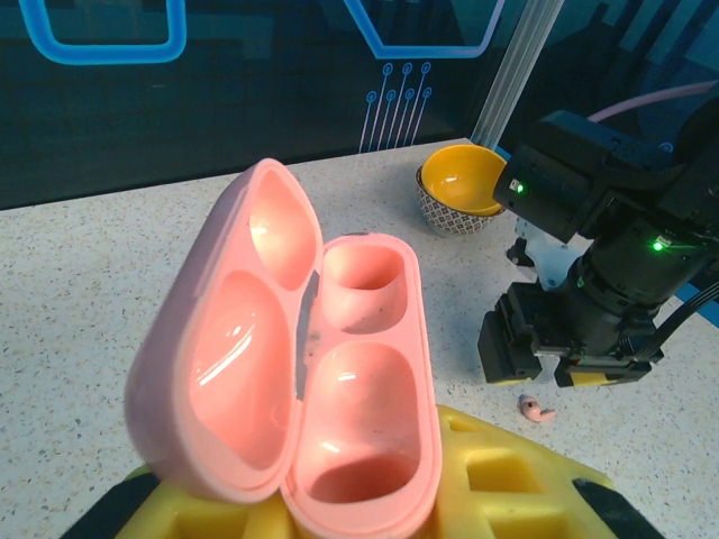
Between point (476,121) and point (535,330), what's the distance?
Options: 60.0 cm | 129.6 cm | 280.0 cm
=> 60.0 cm
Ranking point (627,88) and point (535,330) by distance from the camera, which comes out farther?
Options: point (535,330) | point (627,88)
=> point (627,88)
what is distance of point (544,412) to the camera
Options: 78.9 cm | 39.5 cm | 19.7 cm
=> 39.5 cm
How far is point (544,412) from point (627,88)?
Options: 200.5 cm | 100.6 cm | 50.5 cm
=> 50.5 cm
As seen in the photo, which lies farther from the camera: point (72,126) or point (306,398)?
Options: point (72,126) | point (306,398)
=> point (72,126)
